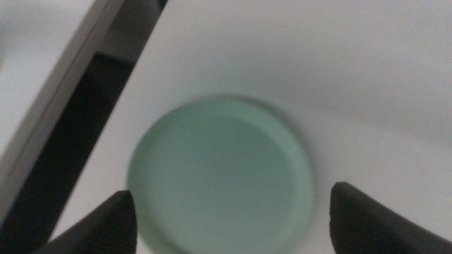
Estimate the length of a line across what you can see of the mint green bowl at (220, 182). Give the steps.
Physical span ≈ 18.9 cm
Edges: (128, 176), (312, 176)
Span in the image = 312 - 128 = 184 px
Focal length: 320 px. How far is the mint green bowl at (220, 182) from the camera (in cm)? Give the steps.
Depth = focal length * physical span / span in the image = 320 * 18.9 / 184 = 32.9 cm
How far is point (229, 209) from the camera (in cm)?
32.2
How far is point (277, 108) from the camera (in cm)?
37.3
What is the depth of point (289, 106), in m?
0.37
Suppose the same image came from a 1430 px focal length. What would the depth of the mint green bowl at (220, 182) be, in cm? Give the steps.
Depth = focal length * physical span / span in the image = 1430 * 18.9 / 184 = 146.9 cm
